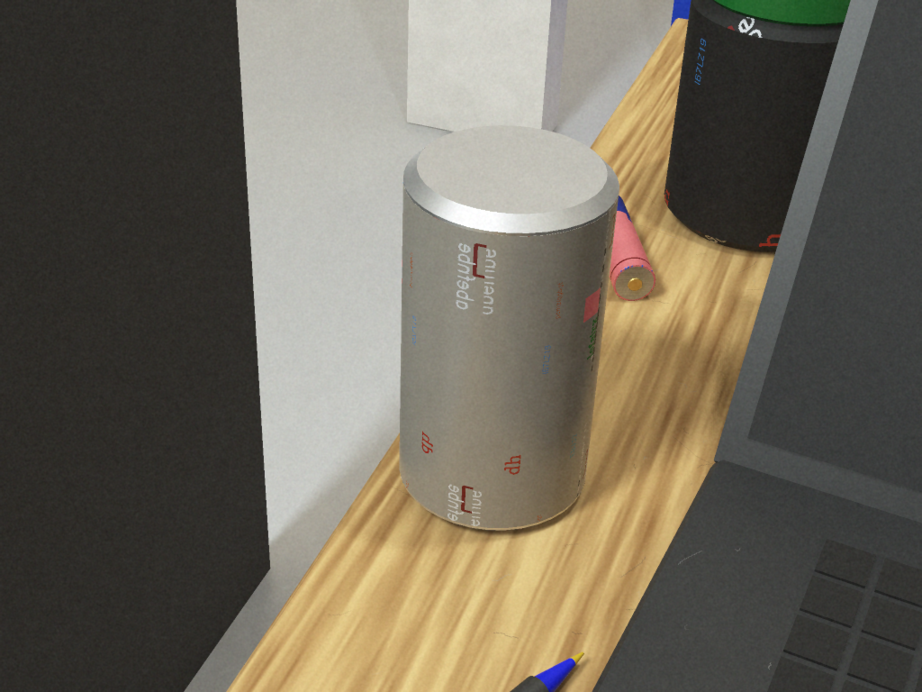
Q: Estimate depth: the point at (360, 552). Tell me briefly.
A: Its depth is about 44.4 centimeters.
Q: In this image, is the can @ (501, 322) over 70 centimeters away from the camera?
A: no
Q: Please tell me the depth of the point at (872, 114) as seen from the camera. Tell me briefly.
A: Maybe 45.8 centimeters.
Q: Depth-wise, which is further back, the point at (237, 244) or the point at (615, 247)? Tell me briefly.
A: The point at (237, 244) is more distant.
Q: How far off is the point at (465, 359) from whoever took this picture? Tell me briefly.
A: It's 41.3 centimeters away.
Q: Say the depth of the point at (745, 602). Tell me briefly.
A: Its depth is about 41.5 centimeters.
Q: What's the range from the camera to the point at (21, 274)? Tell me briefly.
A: That's 80.1 centimeters.
